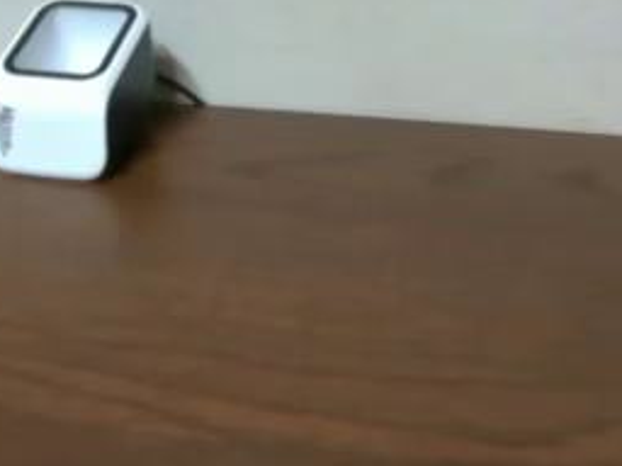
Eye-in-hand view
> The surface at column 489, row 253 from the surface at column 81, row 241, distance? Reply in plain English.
In the real scene, the surface at column 489, row 253 and the surface at column 81, row 241 are separated by 23.1 cm, point to point.
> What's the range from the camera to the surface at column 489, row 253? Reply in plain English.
In this image, the depth of the surface at column 489, row 253 is roughly 43.9 cm.
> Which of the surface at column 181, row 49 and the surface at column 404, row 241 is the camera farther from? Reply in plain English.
Looking at the surface at column 181, row 49 and the surface at column 404, row 241, the one further back is the surface at column 181, row 49.
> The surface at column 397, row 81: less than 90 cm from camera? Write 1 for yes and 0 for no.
1
